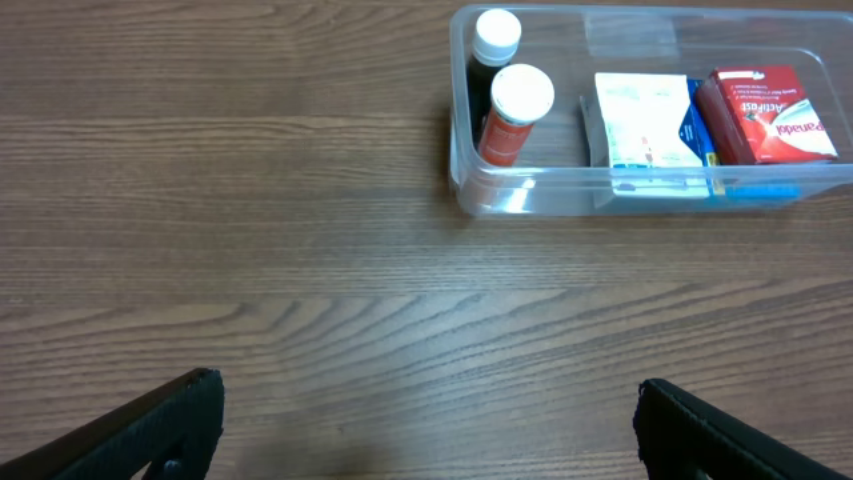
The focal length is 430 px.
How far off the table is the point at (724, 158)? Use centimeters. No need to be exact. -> 4 centimeters.
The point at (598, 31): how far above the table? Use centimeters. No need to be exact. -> 8 centimeters.
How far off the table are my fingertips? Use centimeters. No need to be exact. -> 23 centimeters.
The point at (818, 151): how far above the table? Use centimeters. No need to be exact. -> 7 centimeters.
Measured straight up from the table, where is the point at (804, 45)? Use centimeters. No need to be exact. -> 8 centimeters.
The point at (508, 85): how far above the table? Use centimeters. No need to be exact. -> 14 centimeters.
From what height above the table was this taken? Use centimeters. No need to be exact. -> 33 centimeters.
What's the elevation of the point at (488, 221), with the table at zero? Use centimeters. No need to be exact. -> 0 centimeters.
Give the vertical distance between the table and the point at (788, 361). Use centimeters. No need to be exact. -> 0 centimeters.
